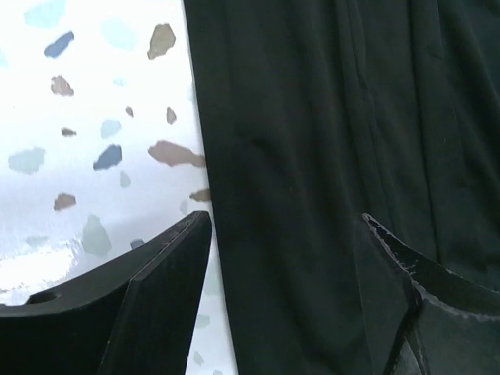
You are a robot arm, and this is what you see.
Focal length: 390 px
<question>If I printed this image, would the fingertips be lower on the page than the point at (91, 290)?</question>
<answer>no</answer>
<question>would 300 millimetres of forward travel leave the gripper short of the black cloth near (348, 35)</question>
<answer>no</answer>
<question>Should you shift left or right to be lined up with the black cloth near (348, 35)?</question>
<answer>right</answer>
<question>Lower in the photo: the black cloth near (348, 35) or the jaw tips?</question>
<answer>the jaw tips</answer>
